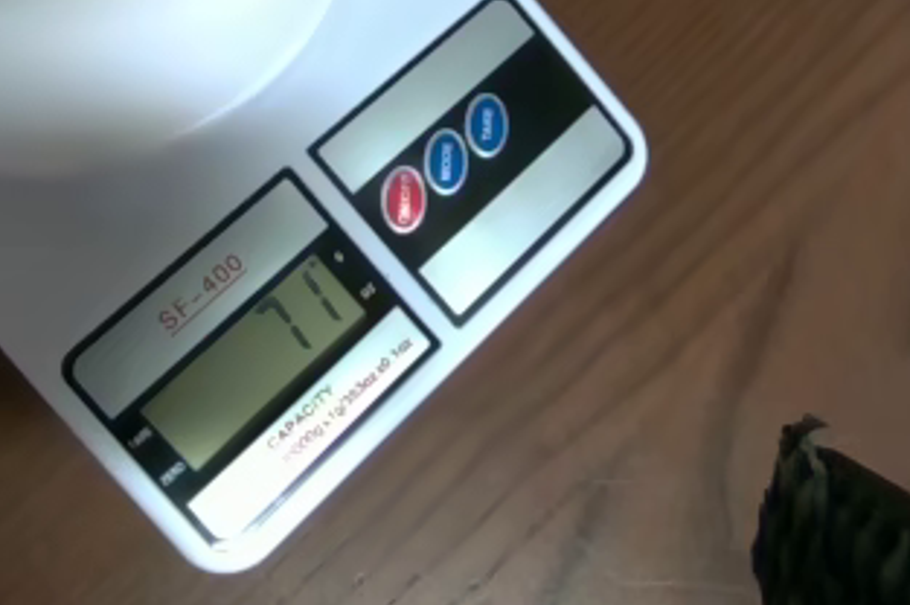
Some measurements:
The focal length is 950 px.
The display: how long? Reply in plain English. The longest visible dimension of the display is 52mm.
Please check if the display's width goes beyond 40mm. no
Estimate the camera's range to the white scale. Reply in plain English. The camera sees the white scale at a depth of 220mm.
